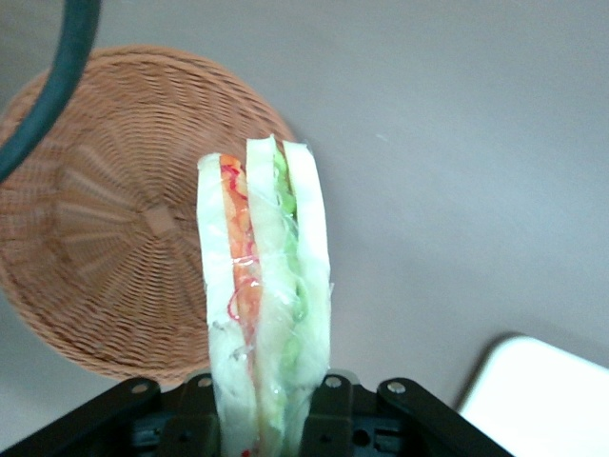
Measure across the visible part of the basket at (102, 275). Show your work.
Real size: about 28.7 cm
Edges: (73, 359), (186, 53)
Size in pixels = sqrt((186 - 73)^2 + (359 - 53)^2) = 326 px
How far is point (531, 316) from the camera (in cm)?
36.8
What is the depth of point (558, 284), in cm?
36.2
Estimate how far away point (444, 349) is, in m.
0.376
